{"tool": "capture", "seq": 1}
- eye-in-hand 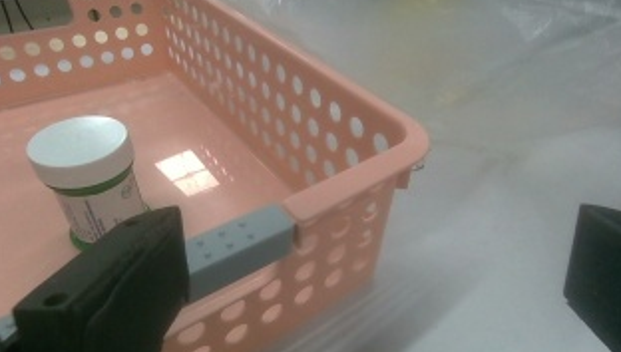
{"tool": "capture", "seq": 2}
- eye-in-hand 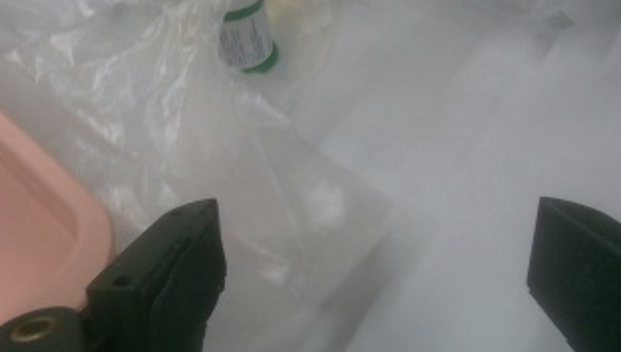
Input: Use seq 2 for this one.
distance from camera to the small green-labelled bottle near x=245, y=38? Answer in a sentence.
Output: The image puts the small green-labelled bottle near x=245, y=38 at a depth of 23.3 centimeters.
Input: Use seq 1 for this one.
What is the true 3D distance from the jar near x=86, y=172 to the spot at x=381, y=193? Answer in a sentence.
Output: The jar near x=86, y=172 and the spot at x=381, y=193 are 12.2 centimeters apart.
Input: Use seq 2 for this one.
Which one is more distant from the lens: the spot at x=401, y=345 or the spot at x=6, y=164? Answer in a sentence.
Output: Of the two, the spot at x=401, y=345 and the spot at x=6, y=164, the farther is the spot at x=6, y=164.
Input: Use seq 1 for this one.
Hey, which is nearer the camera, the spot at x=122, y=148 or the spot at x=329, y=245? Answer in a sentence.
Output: Of the spot at x=122, y=148 and the spot at x=329, y=245, nearest the camera position is the spot at x=329, y=245.
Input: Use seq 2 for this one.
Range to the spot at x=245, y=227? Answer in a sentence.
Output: The camera is separated from the spot at x=245, y=227 by 19.3 centimeters.
